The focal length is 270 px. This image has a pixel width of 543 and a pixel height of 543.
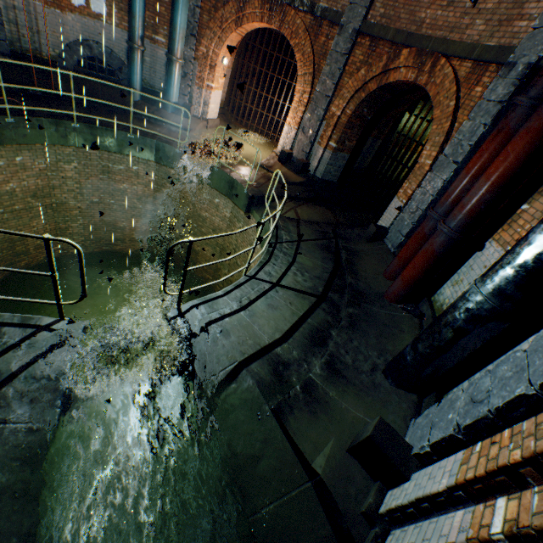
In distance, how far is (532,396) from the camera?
6.57 feet

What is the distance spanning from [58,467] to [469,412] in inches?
149

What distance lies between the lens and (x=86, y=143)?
826 cm

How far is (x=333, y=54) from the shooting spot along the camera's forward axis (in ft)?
28.7

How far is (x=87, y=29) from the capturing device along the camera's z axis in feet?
29.7

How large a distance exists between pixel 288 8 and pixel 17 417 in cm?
1216

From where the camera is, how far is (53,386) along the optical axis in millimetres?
2869

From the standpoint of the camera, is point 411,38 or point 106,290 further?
point 106,290

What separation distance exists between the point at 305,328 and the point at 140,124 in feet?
30.4

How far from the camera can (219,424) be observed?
314 centimetres

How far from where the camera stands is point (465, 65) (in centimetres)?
625

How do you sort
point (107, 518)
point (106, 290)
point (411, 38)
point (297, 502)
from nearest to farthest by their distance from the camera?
point (107, 518) → point (297, 502) → point (411, 38) → point (106, 290)

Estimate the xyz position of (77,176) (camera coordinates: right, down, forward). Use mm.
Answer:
(-6399, -3122, 8961)

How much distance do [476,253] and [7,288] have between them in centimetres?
1337

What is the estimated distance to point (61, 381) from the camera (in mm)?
2934

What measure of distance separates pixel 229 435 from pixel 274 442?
1.73 ft

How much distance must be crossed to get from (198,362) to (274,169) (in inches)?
332

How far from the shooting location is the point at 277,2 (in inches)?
350

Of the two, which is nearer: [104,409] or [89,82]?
[104,409]

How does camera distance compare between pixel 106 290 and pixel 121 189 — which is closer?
pixel 121 189

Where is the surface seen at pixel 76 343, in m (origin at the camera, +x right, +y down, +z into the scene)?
(-2.36, 0.87, 3.29)

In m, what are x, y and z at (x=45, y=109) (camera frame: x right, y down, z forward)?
(-5.98, -4.27, 7.18)

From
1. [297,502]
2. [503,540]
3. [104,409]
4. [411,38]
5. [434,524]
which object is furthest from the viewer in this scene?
[411,38]
